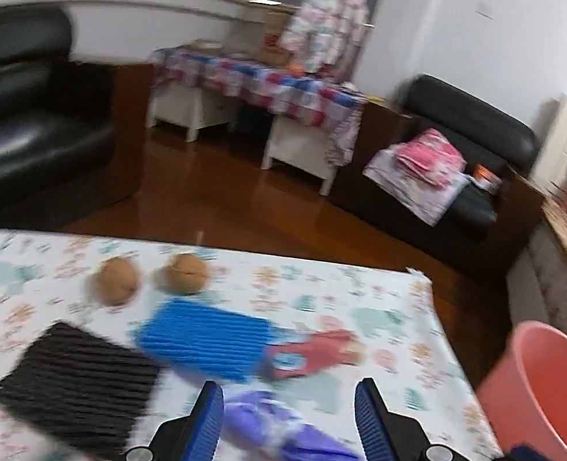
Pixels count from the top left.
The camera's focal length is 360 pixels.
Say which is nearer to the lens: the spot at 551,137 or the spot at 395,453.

spot at 395,453

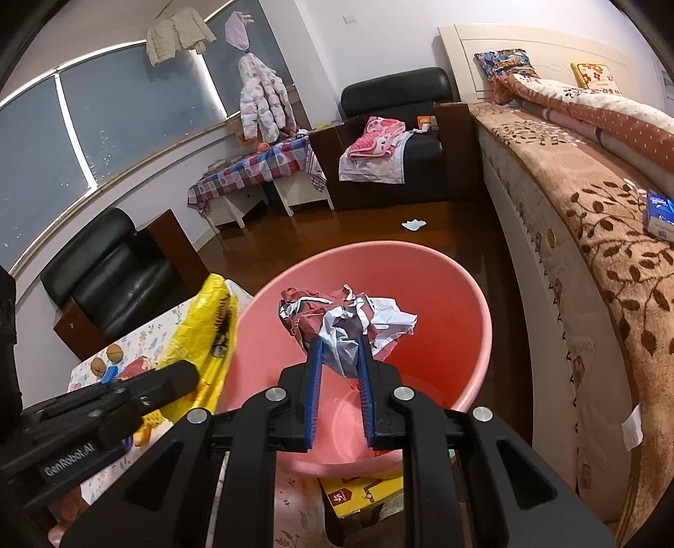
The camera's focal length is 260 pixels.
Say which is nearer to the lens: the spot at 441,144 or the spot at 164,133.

spot at 441,144

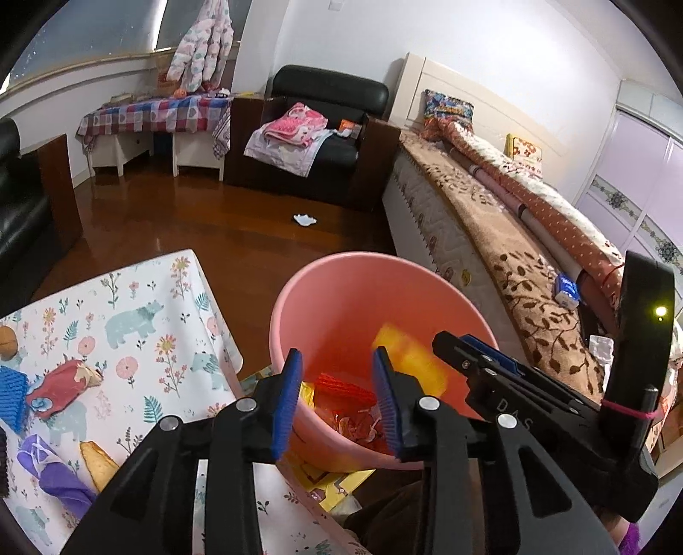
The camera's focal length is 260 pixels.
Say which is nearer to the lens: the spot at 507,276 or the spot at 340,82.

spot at 507,276

